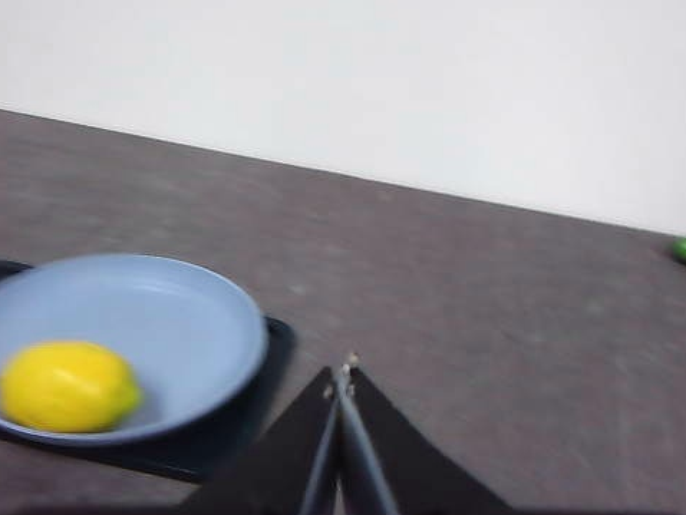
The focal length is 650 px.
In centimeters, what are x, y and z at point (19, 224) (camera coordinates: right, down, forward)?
(-29.6, -3.0, 59.4)

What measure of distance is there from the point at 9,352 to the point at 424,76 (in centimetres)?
51.5

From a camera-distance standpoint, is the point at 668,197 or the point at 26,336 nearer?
the point at 26,336

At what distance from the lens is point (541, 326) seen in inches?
22.45

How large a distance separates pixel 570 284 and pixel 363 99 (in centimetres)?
31.5

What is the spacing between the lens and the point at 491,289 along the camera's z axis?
2.020 ft

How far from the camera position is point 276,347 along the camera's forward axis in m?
0.48

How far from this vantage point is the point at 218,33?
748 millimetres

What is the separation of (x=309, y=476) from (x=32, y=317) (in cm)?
42.8

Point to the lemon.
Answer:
(65, 385)

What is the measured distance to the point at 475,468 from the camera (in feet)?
1.37

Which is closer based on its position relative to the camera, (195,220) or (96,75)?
(195,220)

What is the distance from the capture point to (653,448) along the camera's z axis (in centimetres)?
45.7

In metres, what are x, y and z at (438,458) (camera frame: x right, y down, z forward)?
(0.014, 0.029, 0.092)

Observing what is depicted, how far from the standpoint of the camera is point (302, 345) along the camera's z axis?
0.50 m

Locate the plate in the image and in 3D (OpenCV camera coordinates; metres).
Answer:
(178, 320), at (-0.123, 0.047, 0.484)

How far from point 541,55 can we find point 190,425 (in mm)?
545

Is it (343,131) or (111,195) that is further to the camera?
(343,131)

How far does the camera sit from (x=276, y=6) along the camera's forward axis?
0.72 m
